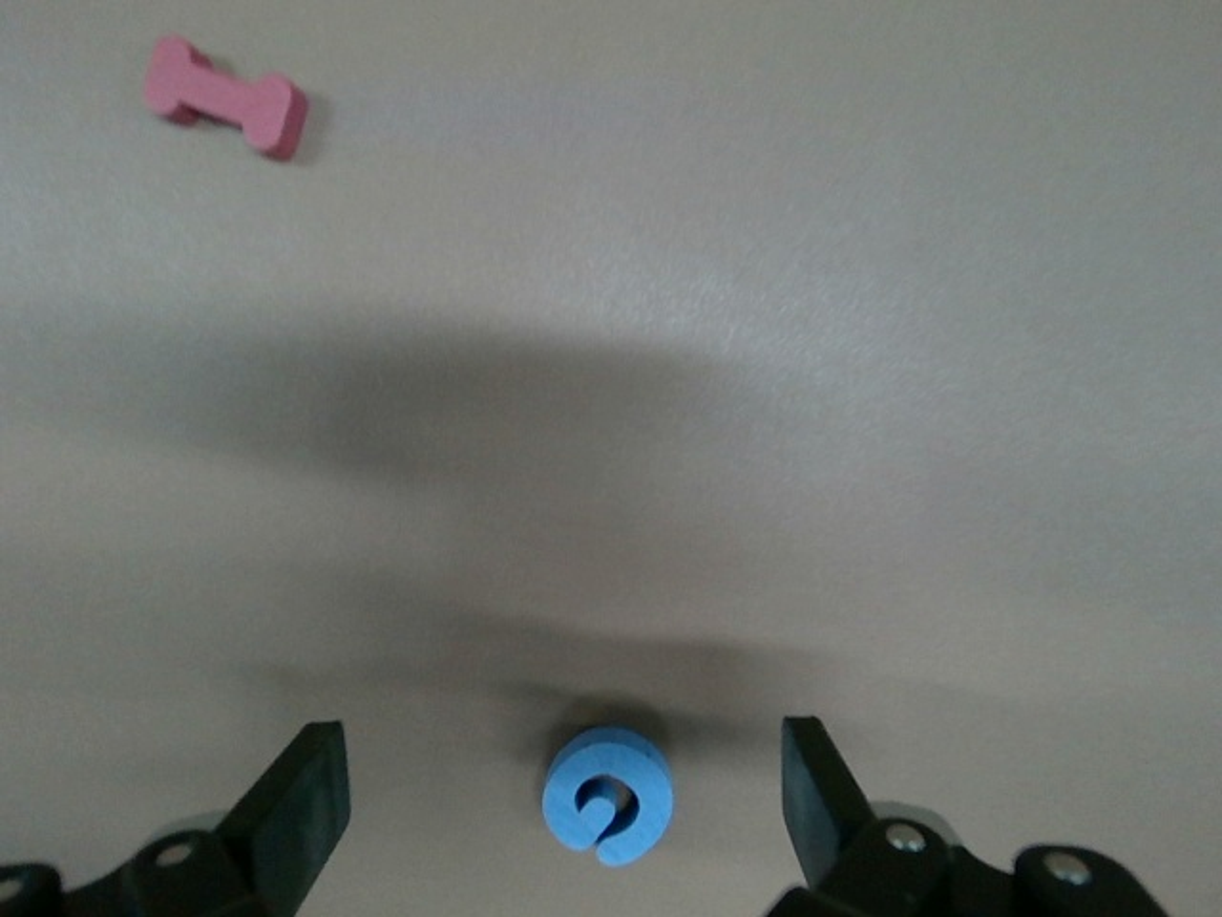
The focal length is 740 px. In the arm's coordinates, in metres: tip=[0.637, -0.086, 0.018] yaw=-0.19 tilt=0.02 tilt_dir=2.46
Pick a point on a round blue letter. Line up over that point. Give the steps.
Round blue letter: at (606, 797)
Spot straight below the gripper: (575, 681)
Error right in the image ≈ 0.008 m
Error up in the image ≈ -0.025 m
Image right, in the arm's axes = (cos(yaw), sin(yaw)) = (cos(-0.19), sin(-0.19)) = (0.982, -0.189)
Image up, in the arm's axes = (-sin(yaw), cos(yaw)) = (0.189, 0.982)
Move = error right × image right + error up × image up = 0.008 × (0.982, -0.189) + (-0.025) × (0.189, 0.982) = (0.003, -0.026) m
Goal = tip + move = (0.637, -0.086) + (0.003, -0.026) = (0.640, -0.112) m
Length of the move = √(0.003² + (-0.026)²) = 0.026 m
Already lined up (within 0.02 m)? 0.026 ≥ 0.02, so no
